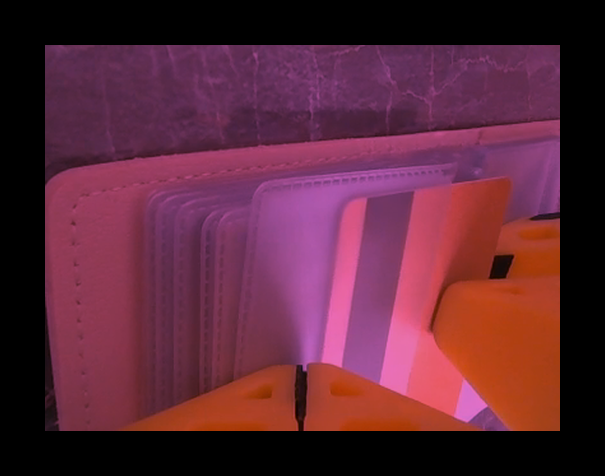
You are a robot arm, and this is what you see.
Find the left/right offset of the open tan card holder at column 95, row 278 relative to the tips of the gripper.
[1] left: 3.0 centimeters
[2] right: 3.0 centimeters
[1] left: 3.0 centimeters
